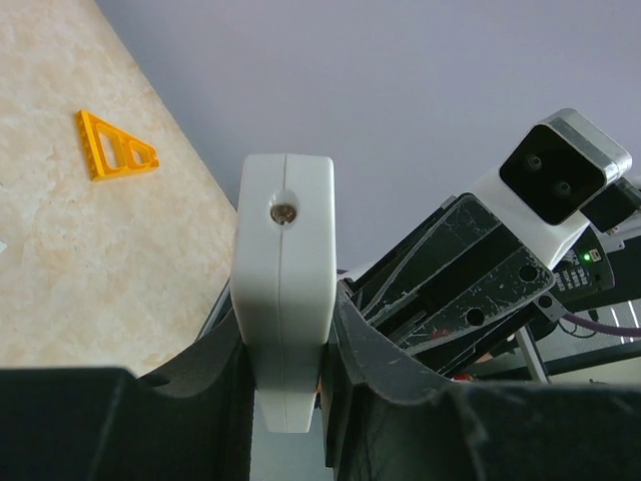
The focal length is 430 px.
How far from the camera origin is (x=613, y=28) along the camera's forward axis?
666mm

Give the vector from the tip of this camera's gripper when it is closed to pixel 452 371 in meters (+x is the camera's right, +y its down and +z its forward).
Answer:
(0.077, 0.048, 0.078)

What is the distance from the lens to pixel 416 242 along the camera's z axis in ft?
0.710

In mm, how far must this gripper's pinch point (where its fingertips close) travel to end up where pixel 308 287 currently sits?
69

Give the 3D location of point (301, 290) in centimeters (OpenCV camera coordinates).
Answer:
(-0.4, 0.9, 8.1)

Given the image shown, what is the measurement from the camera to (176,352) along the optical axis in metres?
0.569

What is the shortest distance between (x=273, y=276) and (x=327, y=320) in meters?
0.016

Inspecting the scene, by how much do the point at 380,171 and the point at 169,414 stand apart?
0.805 m

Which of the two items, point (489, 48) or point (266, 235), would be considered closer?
point (266, 235)

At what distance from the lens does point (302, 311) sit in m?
0.085

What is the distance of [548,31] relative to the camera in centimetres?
67.8

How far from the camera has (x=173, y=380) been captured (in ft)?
0.241

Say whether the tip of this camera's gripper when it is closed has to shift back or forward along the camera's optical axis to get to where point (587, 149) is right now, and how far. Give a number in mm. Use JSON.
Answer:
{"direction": "forward", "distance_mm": 52}

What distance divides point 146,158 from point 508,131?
600 mm

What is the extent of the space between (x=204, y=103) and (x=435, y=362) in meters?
0.716

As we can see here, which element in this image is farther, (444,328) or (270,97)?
(270,97)

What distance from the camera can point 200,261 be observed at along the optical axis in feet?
2.244

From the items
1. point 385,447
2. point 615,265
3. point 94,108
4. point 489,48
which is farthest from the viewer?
point 615,265

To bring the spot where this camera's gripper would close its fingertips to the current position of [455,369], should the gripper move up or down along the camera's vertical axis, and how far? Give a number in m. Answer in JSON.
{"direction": "down", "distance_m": 0.047}

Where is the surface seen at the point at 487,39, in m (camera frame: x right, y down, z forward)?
(0.261, -0.316, 0.692)

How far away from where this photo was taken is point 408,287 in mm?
203

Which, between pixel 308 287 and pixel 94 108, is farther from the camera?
pixel 94 108

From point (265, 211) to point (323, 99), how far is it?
728 millimetres

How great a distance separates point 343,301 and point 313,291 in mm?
60

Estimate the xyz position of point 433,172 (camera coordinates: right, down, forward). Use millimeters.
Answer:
(206, -125, 814)

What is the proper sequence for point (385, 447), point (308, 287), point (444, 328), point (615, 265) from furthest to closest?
point (615, 265), point (444, 328), point (308, 287), point (385, 447)

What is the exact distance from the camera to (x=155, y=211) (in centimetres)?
63.0
